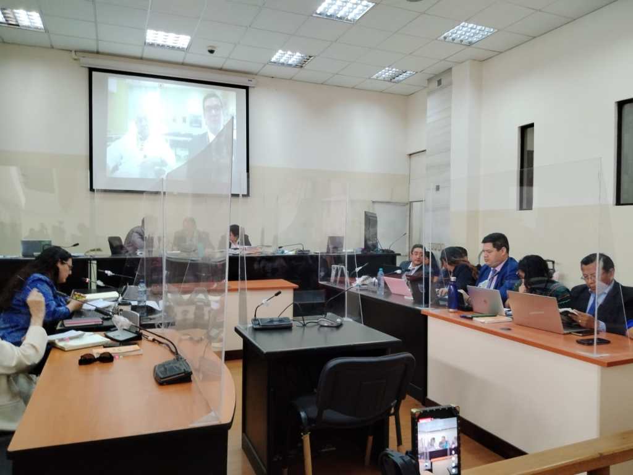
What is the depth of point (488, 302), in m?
3.059
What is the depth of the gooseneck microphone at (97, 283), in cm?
436.3
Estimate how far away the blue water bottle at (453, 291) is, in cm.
325.4
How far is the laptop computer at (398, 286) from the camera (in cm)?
417.2
